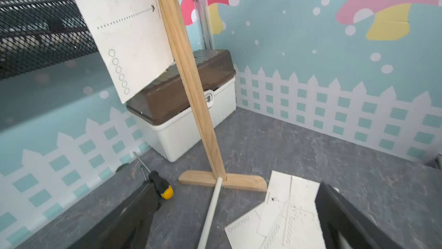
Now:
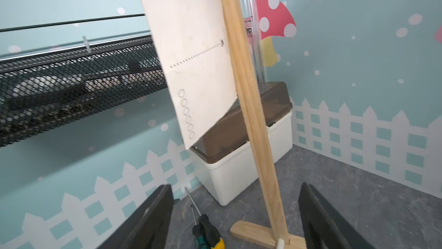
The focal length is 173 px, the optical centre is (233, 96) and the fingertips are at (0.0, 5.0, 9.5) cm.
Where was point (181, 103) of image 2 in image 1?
[112, 62]
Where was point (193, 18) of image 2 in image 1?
out of view
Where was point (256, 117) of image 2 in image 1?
[192, 78]
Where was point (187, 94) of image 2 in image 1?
[118, 54]
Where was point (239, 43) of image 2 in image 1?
[171, 9]
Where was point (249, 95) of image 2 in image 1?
[184, 59]
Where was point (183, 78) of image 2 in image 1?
[113, 39]
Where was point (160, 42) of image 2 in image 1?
[83, 3]
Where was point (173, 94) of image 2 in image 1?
[103, 54]
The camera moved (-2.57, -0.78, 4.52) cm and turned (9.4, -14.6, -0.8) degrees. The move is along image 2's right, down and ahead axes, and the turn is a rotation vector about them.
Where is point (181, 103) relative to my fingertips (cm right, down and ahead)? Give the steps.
In image 1: (112, 62)
Lens distortion: small
Corrected for the turn = (112, 62) rotated by (-9.4, 14.6, 0.8) degrees = (170, 92)
Disparity in x = 170 - 181 = -11 px
Pixels from centre = 170 - 233 = -63 px
Depth = (focal length * move right - pixels from centre * move ahead) / disparity = (173 * (-2.57) - (-63) * 4.52) / (-11) = (-444.61 - (-284.76)) / (-11) = -159.85 / (-11) = 14.5 cm
Right of the camera = (x - centre x) * depth / focal length = (181 - 233) * 14.5 / 173 = -4.4 cm
Down from the camera = (y - centre y) * depth / focal length = (103 - 96) * 14.5 / 173 = 0.6 cm
From the fingertips = (right, down, depth) - fingertips = (-4.4, 0.6, 14.5) - (0.0, 5.0, 9.5) = (-4.4, -4.4, 5.0) cm
Is that point where the fingertips would close? no
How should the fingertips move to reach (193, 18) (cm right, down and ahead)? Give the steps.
In image 1: out of view, so can't triangulate
Depth by eye ≈ 14.6 cm
Right of the camera ≈ -3.4 cm
Down from the camera ≈ -6.2 cm
From the fingertips = (right, down, depth) - fingertips = (-3.4, -6.2, 14.6) - (0.0, 5.0, 9.5) = (-3.4, -11.2, 5.1) cm
Is that point where the fingertips would close? no
